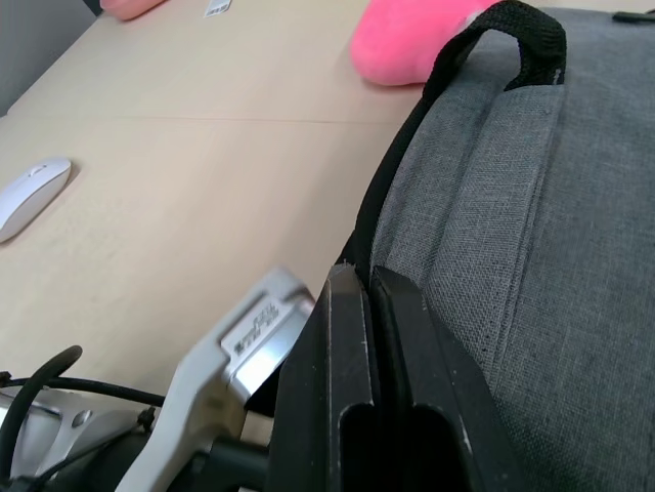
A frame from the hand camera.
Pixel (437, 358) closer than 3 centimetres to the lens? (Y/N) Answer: N.
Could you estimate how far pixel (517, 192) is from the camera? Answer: It's about 10.7 centimetres away.
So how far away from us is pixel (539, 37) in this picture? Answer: Depth: 12.6 centimetres.
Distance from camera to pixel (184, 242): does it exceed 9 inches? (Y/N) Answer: Y.
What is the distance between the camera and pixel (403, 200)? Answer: Maybe 11.8 centimetres.
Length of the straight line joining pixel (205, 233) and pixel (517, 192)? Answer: Approximately 23.8 centimetres.
